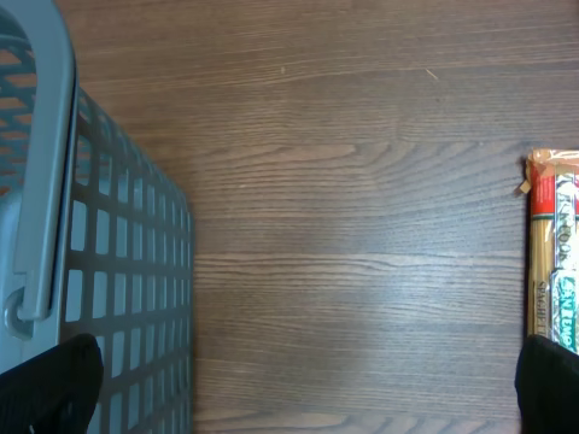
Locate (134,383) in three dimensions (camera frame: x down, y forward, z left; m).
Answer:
(0.116, 0.273, 0.107)

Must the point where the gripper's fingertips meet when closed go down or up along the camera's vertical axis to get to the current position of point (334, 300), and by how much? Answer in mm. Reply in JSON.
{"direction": "down", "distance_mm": 55}

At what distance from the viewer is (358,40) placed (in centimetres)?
46.4

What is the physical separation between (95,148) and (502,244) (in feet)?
1.243

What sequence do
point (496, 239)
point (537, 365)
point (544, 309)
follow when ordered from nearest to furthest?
point (537, 365) → point (544, 309) → point (496, 239)

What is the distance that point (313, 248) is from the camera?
42.8cm

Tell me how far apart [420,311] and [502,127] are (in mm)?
220

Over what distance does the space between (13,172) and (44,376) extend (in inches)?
17.36

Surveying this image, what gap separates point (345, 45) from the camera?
0.466m

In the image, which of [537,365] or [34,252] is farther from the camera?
[34,252]

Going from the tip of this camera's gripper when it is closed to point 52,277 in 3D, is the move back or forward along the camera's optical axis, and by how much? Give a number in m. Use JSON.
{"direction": "forward", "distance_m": 0.070}

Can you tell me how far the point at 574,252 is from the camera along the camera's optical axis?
356mm

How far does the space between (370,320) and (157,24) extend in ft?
1.482

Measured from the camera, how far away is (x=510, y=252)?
1.294ft

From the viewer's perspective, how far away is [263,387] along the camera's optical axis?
16.18 inches

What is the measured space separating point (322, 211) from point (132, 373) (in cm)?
24.6

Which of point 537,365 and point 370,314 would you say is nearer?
point 537,365

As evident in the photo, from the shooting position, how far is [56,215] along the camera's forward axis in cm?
16.3

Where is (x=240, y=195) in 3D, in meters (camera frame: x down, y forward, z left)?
(-0.024, 0.452, 0.055)

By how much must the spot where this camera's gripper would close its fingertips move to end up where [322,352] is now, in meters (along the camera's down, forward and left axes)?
(0.108, 0.313, -0.032)

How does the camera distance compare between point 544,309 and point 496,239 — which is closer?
point 544,309

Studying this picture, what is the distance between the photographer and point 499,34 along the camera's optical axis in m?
0.438

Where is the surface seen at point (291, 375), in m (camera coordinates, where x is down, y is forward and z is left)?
(0.166, 0.409, -0.002)

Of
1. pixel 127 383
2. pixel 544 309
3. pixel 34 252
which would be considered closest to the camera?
pixel 34 252

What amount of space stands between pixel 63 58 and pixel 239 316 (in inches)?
12.28

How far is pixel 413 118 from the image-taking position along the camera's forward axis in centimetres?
43.6

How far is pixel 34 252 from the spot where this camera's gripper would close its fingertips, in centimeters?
12.3
